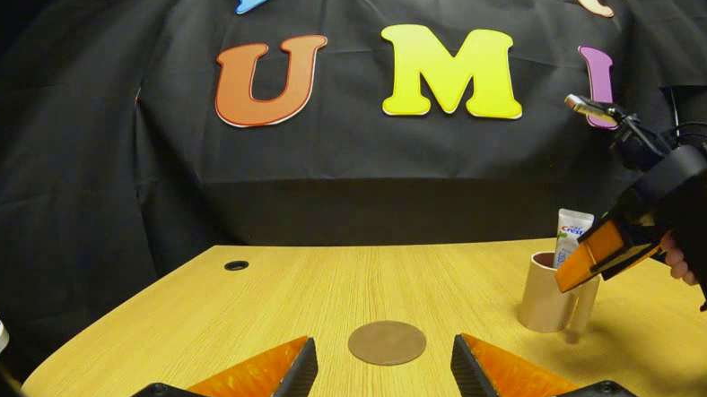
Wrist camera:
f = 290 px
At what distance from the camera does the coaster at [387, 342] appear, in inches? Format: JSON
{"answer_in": 10.9}
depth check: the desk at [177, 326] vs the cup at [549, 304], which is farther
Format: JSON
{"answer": "desk"}
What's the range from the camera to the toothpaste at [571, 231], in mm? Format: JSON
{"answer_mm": 240}
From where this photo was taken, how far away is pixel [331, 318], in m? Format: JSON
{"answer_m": 0.338}
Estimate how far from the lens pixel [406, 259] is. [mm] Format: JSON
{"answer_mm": 554}
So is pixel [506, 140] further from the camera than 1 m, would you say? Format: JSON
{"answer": false}
